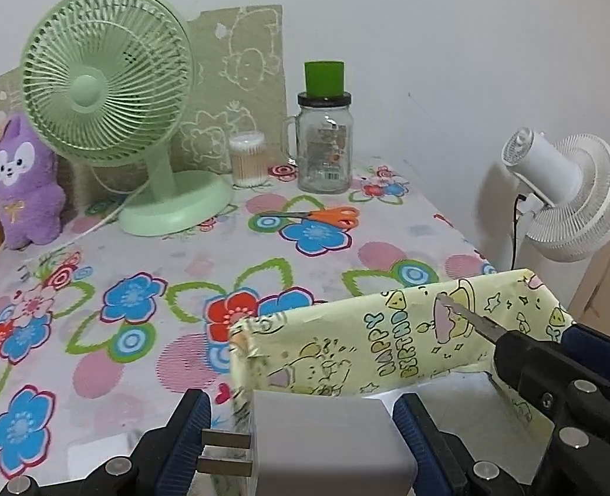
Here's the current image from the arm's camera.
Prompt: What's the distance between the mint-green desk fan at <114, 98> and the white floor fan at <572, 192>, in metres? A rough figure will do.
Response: 0.75 metres

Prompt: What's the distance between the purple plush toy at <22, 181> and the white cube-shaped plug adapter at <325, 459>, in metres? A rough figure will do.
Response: 0.57 metres

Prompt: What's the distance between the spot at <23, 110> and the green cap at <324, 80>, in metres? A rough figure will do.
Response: 0.38 metres

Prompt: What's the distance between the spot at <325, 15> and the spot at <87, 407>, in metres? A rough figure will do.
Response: 0.61 metres

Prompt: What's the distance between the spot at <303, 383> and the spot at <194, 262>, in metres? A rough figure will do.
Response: 0.23 metres

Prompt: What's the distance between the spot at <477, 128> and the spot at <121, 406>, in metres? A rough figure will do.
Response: 0.77 metres

